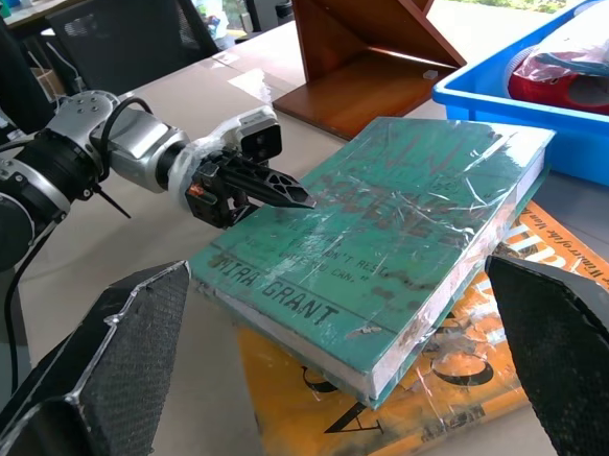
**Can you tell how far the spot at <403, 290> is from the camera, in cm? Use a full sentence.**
Looking through the camera, the spot at <403, 290> is about 21.9 centimeters away.

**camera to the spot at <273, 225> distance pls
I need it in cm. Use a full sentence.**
In camera coordinates, the spot at <273, 225> has a depth of 29.4 centimeters.

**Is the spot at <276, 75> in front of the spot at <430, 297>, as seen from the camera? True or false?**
False.

